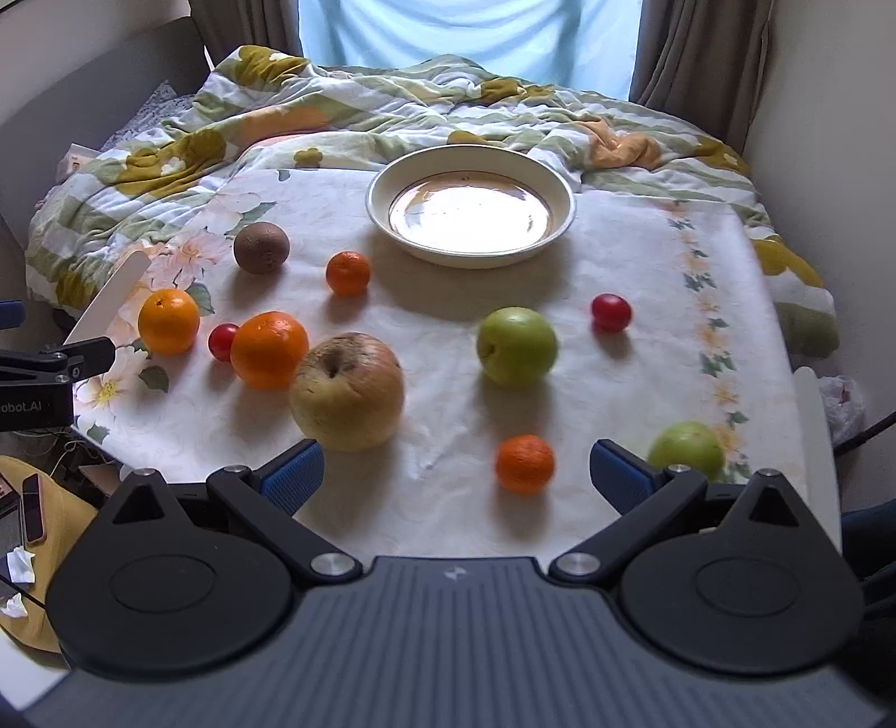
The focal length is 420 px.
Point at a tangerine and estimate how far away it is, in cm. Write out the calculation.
Location: (524, 463)
Edges: (495, 464), (554, 464)
Size in the image = 554 - 495 = 59 px
Real size ~ 3.4 cm
Distance = focal length * real size / size in the image = 420 * 3.4 / 59 = 24.2 cm
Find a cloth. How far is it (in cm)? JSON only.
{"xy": [701, 352], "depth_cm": 30.4}
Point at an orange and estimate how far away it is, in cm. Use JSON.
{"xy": [269, 347], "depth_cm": 25.8}
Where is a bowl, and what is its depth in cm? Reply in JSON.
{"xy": [458, 205], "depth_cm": 40.5}
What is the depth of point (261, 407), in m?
0.28
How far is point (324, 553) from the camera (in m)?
0.06
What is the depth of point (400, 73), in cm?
112.5
